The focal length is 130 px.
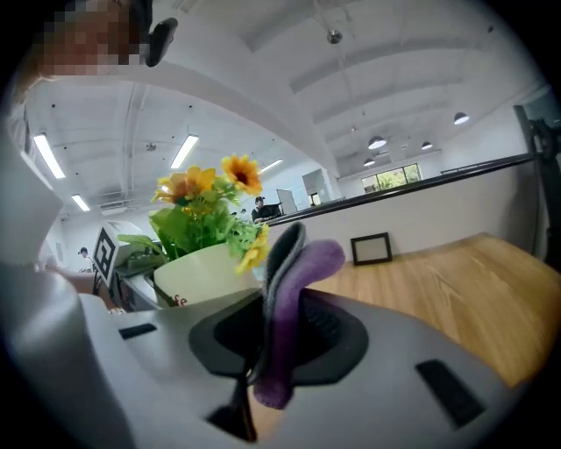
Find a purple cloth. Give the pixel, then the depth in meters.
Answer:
(291, 290), 0.082 meters

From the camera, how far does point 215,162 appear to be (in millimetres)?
4080

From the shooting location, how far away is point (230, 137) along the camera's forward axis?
3.181 metres

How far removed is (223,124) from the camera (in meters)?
2.643

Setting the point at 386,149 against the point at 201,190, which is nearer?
the point at 201,190

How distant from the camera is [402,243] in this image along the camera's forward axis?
16.03 inches

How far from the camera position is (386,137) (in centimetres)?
405.1

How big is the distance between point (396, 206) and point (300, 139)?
222.0cm

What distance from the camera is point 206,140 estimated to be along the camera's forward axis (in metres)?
2.942

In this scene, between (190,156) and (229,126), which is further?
(190,156)

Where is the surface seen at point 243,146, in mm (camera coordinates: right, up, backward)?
(-1185, 2375, -3764)

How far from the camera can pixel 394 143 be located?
4073mm

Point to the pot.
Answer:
[209, 271]

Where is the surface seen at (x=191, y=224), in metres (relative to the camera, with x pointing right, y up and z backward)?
(-0.090, -0.003, -0.118)

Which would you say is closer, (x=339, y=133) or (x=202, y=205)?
(x=202, y=205)

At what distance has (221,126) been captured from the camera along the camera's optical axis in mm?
2696

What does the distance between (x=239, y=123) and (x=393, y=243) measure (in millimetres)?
3791

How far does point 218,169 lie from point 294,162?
9.851 ft
